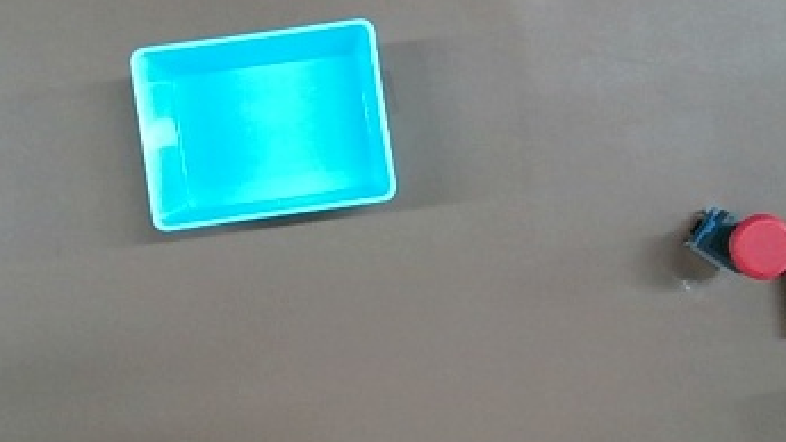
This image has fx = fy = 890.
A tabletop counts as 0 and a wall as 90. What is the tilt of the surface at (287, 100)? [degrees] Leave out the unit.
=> 1
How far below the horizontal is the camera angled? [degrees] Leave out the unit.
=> 86
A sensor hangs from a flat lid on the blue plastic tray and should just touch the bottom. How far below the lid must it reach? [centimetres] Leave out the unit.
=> 6.8
